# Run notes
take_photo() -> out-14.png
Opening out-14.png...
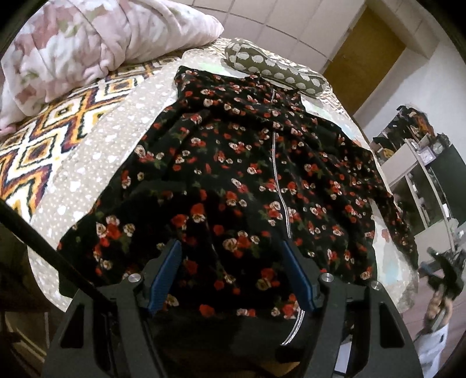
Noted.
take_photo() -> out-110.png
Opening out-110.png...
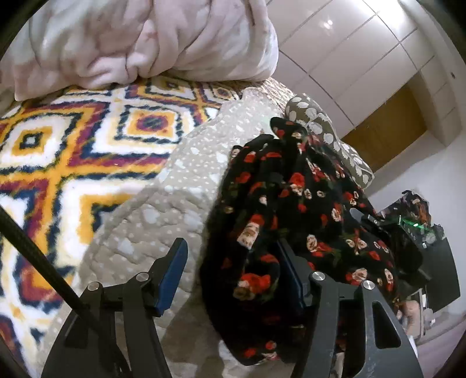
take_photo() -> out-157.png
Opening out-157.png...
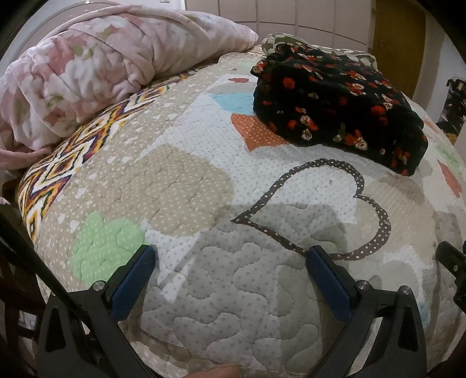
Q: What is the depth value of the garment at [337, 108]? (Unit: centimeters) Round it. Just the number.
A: 15
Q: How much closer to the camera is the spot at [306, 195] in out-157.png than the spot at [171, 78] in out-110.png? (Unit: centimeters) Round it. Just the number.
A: 14
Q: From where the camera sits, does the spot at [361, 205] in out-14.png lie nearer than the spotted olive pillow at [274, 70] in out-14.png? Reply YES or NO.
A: YES
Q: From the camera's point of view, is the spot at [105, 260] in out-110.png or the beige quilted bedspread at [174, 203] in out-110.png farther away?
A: beige quilted bedspread at [174, 203] in out-110.png
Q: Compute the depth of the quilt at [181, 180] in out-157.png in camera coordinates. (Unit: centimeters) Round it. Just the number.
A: 15
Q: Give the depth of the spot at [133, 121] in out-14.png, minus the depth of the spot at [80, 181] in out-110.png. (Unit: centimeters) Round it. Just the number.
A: 14
